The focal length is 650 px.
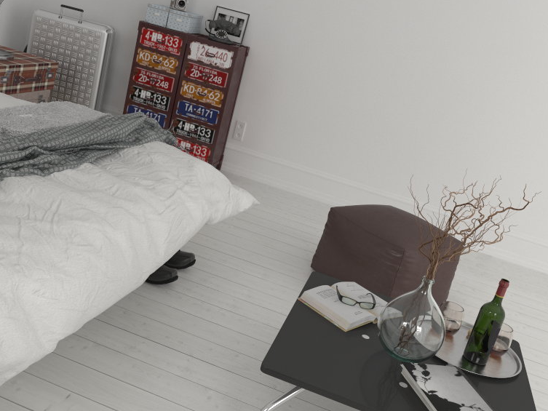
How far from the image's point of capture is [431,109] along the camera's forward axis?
4.40m

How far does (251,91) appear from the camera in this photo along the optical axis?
4.67 m

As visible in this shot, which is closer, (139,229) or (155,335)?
(139,229)

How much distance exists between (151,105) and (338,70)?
1.36 meters

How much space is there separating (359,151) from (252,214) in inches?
39.6

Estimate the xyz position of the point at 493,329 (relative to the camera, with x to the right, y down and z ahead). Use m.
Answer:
(0.72, 0.41, 2.19)

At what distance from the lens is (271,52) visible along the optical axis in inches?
180

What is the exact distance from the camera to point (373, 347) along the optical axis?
2.15 metres

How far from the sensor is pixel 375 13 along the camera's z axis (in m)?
4.34

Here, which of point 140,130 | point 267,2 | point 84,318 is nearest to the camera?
point 84,318

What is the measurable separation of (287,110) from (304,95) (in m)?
0.17

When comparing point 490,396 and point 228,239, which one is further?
point 228,239

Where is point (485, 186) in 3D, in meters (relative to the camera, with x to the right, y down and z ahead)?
(1.43, -0.13, 4.45)

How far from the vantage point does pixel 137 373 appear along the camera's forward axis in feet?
7.24

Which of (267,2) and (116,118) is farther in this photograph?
(267,2)

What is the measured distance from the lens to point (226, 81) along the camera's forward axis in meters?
4.41

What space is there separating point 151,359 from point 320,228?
204 centimetres

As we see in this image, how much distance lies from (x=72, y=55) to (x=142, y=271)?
2.96 meters

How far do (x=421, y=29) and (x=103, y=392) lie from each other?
322 cm

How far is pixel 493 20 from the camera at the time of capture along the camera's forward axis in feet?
13.7

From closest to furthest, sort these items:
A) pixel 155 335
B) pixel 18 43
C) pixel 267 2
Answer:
pixel 155 335, pixel 267 2, pixel 18 43

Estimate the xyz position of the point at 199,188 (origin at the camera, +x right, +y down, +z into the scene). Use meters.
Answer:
(-0.32, -0.07, 2.74)

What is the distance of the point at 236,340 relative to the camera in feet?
8.48
